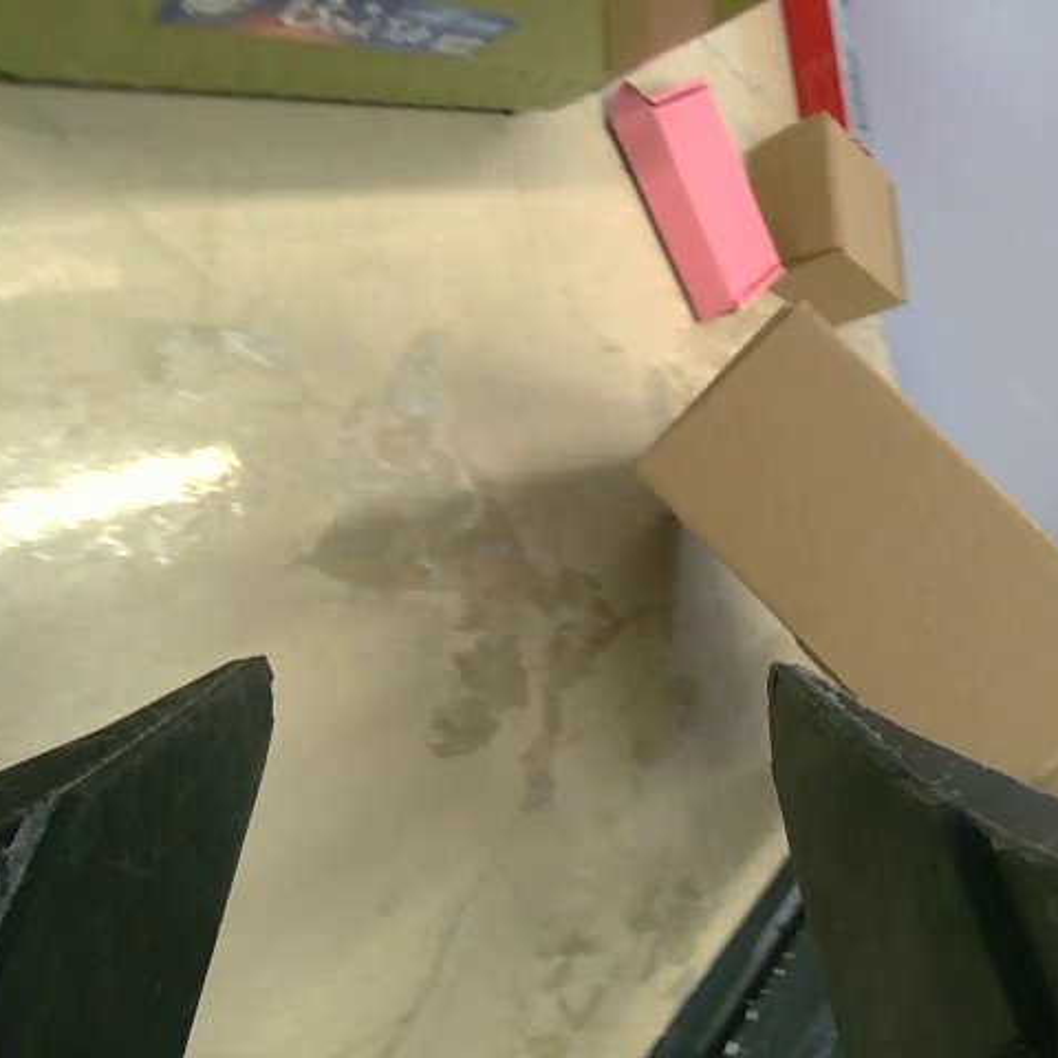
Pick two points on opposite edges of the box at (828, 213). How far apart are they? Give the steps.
True span ≈ 14.2 cm
Edge pixels: (808, 120), (852, 318)
Apparent span = √((852 − 808)² + (318 − 120)²) = 203 px
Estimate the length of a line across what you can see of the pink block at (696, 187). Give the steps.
True span ≈ 12.7 cm
Edge pixels: (655, 95), (747, 300)
Apparent span = √((747 − 655)² + (300 − 95)²) = 225 px
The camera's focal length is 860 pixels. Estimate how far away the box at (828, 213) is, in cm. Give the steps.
Depth = focal length × true span / apparent span = 860 × 14.2 / 203 = 60.2 cm
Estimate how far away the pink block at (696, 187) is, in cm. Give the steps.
Depth = focal length × true span / apparent span = 860 × 12.7 / 225 = 48.5 cm
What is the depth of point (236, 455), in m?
0.29
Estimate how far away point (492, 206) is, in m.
0.40
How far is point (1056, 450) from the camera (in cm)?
74.9
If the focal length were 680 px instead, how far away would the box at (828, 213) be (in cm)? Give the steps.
Depth = focal length × true span / apparent span = 680 × 14.2 / 203 = 47.6 cm
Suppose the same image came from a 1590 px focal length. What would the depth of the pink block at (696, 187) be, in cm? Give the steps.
Depth = focal length × true span / apparent span = 1590 × 12.7 / 225 = 89.7 cm
